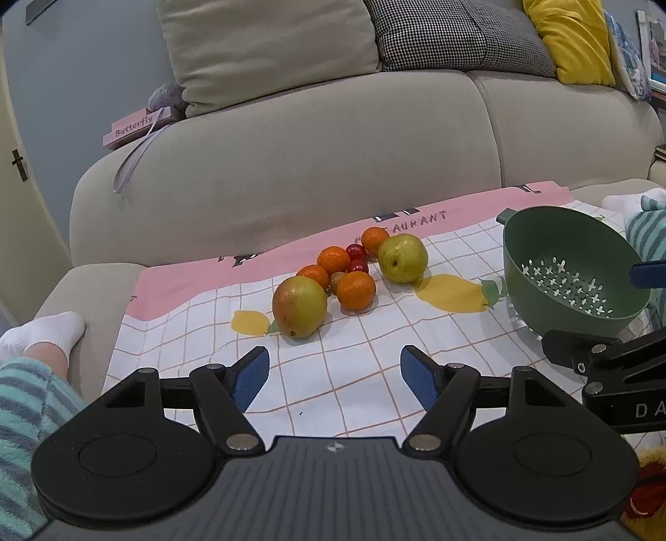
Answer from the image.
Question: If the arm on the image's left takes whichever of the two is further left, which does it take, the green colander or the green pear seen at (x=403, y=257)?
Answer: the green pear

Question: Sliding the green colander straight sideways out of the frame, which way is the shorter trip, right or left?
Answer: right

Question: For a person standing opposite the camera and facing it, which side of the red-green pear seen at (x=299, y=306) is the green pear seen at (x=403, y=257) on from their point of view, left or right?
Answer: left

